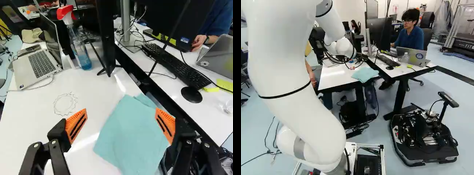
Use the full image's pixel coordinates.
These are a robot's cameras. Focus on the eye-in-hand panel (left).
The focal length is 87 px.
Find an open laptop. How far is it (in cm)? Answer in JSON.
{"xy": [38, 61], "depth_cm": 53.2}
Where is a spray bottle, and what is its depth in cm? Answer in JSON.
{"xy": [81, 50], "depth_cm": 42.6}
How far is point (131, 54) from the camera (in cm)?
59.0
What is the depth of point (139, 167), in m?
0.26
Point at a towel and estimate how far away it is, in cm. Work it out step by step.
Pixel: (133, 134)
Opposite edges: (108, 118), (162, 155)
Size in pixels = sqrt((162 - 108)**2 + (155 - 118)**2) = 65 px
Actual size ~ 21.5 cm
Distance from the camera = focal length * actual size / size in pixels = 87 * 21.5 / 65 = 28.8 cm
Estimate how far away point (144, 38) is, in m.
0.71
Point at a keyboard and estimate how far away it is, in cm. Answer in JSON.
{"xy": [173, 63], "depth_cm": 48.9}
